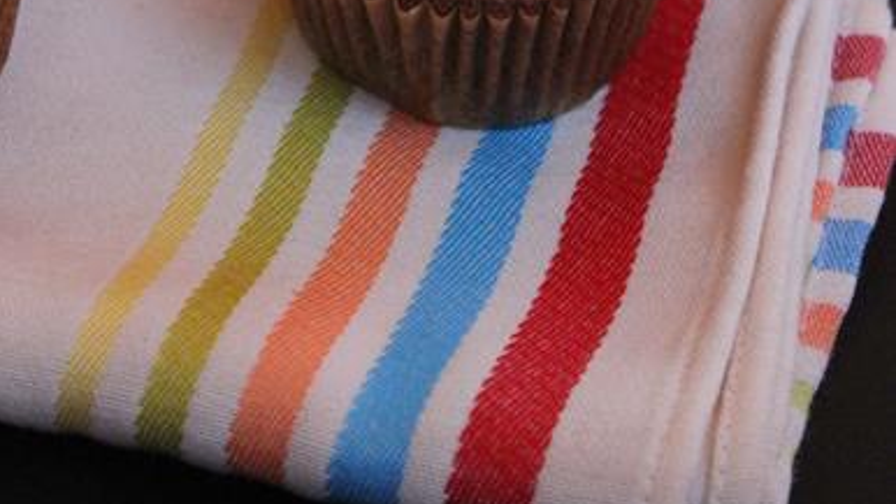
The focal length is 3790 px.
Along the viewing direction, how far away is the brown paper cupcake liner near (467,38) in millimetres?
about 600mm
